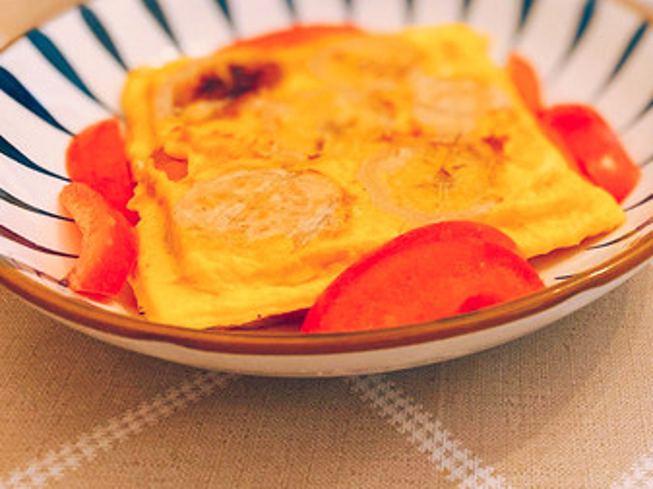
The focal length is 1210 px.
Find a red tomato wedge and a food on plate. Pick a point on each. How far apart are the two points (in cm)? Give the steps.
Red tomato wedge: pixel (425, 280), depth ~ 26.4 cm
Food on plate: pixel (330, 163), depth ~ 30.2 cm
Gap in the image plane ~ 3.5 cm
Depth gap = 30.2 - 26.4 = 3.8 cm
Total distance = sqrt(gap in the image plane**2 + depth gap**2) = sqrt(3.5**2 + 3.8**2) = 5.2 cm
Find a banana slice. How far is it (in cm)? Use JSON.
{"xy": [435, 179], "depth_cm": 29.8}
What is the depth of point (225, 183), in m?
0.291
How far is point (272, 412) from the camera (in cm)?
27.4
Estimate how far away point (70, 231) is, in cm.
29.1
